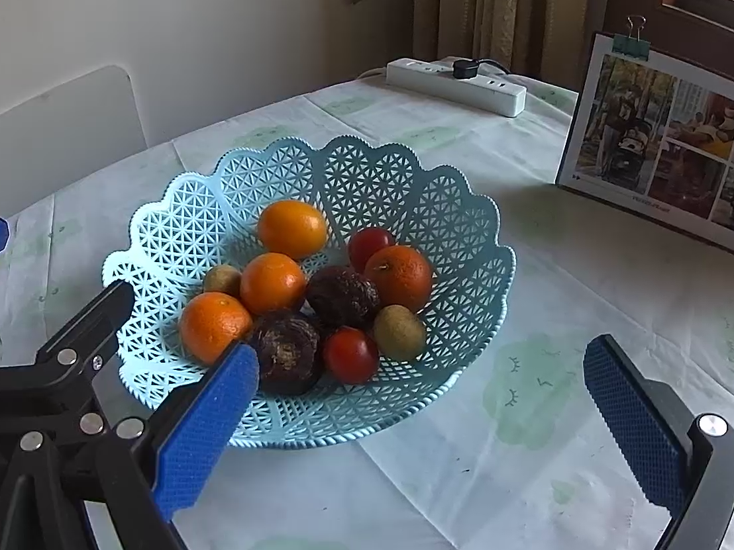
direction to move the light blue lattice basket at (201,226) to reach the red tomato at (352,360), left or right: right
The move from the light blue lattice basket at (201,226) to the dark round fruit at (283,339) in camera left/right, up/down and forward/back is 3.1 in right, 2.1 in down and 2.4 in back.
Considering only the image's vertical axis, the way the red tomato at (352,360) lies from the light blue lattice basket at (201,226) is down.
